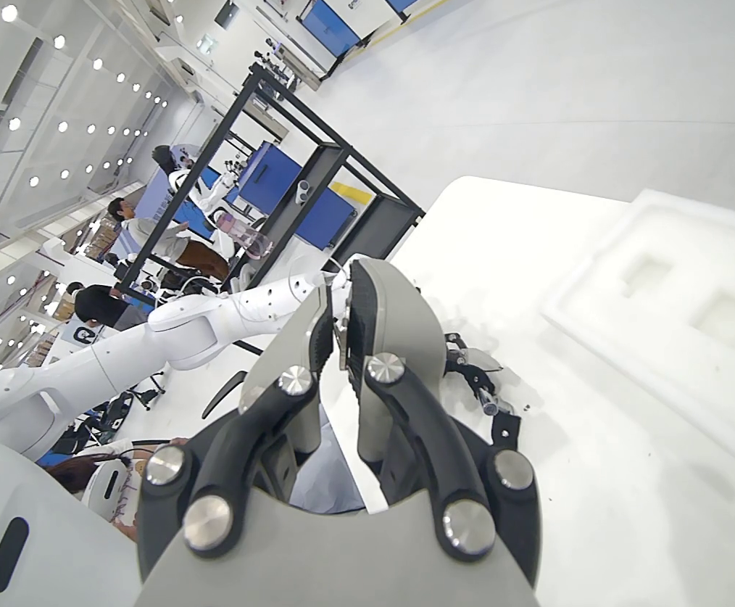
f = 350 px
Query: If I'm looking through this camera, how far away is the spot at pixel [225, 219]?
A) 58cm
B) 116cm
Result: B) 116cm
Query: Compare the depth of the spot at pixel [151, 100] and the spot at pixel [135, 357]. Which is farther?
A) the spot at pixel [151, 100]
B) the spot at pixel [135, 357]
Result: A) the spot at pixel [151, 100]
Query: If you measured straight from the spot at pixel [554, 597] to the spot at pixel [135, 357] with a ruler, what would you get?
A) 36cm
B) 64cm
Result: B) 64cm
